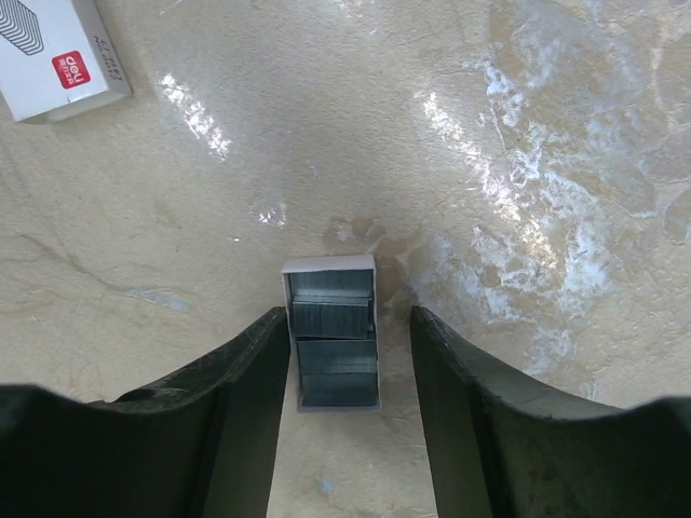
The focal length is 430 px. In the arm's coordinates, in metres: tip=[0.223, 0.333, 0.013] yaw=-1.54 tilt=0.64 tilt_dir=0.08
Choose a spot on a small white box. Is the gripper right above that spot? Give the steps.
Small white box: pixel (329, 290)
Going straight down, the gripper lands at: (350, 316)
Error right in the picture ≈ -0.007 m
Error up in the picture ≈ 0.012 m
Picture right, in the arm's axes = (cos(yaw), sin(yaw)) = (cos(-1.54), sin(-1.54)) = (0.031, -1.000)
Picture up, in the arm's axes = (-sin(yaw), cos(yaw)) = (1.000, 0.031)
Move = error right × picture right + error up × picture up = -0.007 × (0.031, -1.000) + 0.012 × (1.000, 0.031) = (0.012, 0.007) m
Goal = tip + move = (0.223, 0.333) + (0.012, 0.007) = (0.235, 0.340) m
Distance to move = √(0.012² + 0.007²) = 0.014 m
Lined up (within 0.02 m)? 0.014 < 0.02, so yes
